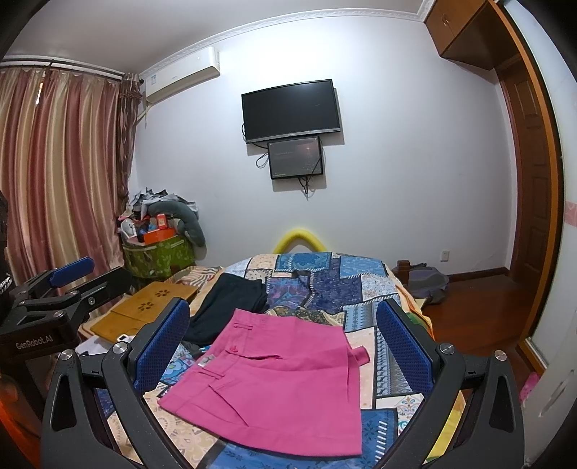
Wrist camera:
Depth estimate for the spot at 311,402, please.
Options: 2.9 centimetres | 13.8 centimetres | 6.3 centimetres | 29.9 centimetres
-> 29.9 centimetres
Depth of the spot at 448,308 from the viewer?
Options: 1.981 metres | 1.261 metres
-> 1.261 metres
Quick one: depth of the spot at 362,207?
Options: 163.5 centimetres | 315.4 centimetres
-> 163.5 centimetres
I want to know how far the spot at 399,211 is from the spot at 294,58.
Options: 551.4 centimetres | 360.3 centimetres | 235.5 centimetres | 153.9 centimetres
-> 153.9 centimetres
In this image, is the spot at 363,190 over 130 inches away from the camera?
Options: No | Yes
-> No
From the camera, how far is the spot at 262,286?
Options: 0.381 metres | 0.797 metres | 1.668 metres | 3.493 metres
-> 0.797 metres
